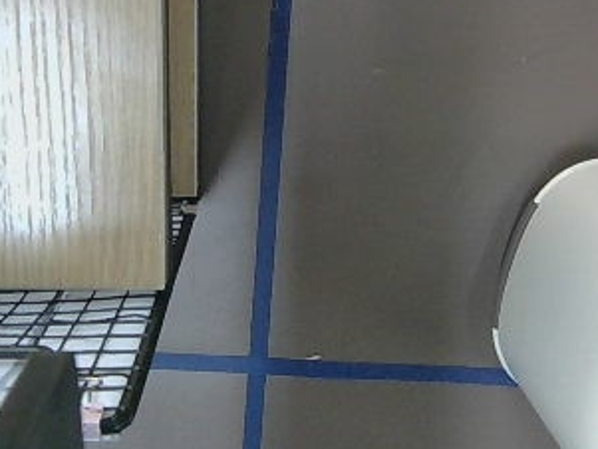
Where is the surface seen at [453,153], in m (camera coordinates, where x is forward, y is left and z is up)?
(0.480, -0.081, 0.037)

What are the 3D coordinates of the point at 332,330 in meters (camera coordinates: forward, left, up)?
(0.498, -0.018, -0.056)

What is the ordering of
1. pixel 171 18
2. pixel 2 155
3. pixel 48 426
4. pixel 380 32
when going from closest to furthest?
pixel 48 426 < pixel 2 155 < pixel 171 18 < pixel 380 32

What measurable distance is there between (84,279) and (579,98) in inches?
10.46

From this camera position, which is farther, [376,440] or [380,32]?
[376,440]

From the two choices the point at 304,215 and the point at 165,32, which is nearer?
the point at 165,32

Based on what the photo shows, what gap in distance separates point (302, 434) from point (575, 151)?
0.687 feet

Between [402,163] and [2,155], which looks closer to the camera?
[2,155]

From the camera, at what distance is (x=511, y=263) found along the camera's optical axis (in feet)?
1.601

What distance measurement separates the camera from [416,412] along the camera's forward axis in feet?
1.673

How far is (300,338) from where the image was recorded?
498mm

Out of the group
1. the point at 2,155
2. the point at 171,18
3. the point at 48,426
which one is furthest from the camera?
the point at 171,18

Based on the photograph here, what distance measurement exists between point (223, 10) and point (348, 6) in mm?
64

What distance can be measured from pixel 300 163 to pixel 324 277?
6.2 centimetres

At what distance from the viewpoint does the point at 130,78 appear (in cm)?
37.3

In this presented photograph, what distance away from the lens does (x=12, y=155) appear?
0.369 meters

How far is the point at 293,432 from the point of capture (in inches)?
20.08

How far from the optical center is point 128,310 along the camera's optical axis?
397 millimetres

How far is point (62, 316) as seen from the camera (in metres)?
0.390

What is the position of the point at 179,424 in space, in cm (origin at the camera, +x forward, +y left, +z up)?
(50.7, 6.5, -10.8)

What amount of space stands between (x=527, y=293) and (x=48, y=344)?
0.231 metres

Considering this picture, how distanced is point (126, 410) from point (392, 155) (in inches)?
8.57

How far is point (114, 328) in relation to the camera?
377 mm
